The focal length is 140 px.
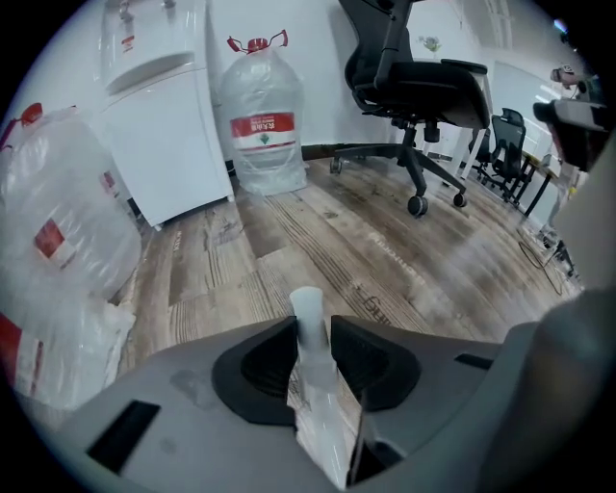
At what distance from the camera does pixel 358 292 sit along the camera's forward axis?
0.236 meters

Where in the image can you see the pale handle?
(308, 313)

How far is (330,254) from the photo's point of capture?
29.1 cm

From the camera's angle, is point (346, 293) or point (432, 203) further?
point (432, 203)

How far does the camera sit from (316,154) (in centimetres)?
74.7

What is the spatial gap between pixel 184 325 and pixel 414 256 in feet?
1.562

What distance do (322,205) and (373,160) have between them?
0.707 m

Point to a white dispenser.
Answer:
(159,107)

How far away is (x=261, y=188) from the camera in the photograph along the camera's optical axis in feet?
1.459

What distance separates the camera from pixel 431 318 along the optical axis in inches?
7.74

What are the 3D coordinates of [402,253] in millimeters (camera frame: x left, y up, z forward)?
(-211, -17, 297)

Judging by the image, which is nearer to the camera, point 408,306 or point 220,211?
point 408,306

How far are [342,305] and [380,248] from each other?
16.4 centimetres

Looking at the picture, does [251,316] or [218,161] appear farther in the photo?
[218,161]

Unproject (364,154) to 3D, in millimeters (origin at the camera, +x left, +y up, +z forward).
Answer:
(-241, 408, 560)

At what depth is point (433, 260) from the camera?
0.284 meters

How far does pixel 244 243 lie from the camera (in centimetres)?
30.9

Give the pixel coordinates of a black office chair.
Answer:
(423,88)

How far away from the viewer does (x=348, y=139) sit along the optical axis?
0.773m

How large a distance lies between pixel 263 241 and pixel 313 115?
2.376ft
